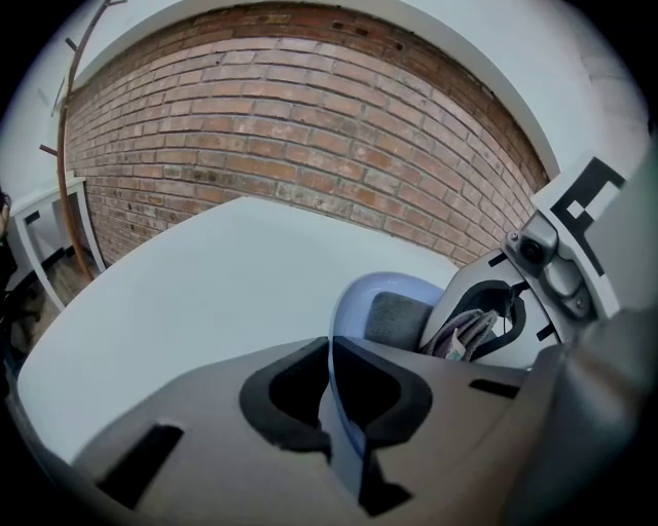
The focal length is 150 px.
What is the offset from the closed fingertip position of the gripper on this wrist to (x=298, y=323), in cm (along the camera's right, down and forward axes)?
(-4.0, 1.1, 4.2)

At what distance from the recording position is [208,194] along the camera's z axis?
1.433 ft

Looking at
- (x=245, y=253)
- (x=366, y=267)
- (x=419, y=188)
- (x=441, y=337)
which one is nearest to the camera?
(x=441, y=337)

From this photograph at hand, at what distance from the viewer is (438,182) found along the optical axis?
0.434 metres

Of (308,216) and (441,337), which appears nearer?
(441,337)

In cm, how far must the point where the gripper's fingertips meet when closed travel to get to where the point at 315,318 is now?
5.8

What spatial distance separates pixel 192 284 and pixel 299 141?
0.447 meters

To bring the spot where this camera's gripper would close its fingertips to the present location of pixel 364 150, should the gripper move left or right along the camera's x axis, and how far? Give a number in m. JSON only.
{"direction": "right", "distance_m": 0.094}

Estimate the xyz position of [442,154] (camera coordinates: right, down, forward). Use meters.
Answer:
(0.374, -0.354, 0.386)

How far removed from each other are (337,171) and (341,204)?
0.105 metres

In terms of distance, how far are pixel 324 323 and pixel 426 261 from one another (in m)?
0.411

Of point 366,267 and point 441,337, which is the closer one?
point 441,337

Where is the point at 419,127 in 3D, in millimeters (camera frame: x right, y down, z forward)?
(279, -413, 349)

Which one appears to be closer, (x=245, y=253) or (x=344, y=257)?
(x=245, y=253)

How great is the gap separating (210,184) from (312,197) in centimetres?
36.0

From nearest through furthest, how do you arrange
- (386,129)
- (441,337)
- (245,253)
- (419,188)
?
(441,337) < (245,253) < (386,129) < (419,188)

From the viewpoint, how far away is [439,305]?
11.6 centimetres

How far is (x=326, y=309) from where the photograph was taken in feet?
0.588

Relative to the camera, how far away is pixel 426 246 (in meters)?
0.560

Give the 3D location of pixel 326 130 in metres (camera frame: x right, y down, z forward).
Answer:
(-0.009, -0.371, 0.365)

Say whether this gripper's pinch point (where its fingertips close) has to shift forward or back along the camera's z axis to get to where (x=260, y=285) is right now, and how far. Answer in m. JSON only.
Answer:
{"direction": "forward", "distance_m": 0.067}

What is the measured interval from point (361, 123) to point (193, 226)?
0.490 meters

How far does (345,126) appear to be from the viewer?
36.0cm

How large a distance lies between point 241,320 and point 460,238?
2.542ft

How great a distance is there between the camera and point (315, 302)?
18.2 centimetres

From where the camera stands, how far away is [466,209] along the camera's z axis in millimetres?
477

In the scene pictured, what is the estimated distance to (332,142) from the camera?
382 mm
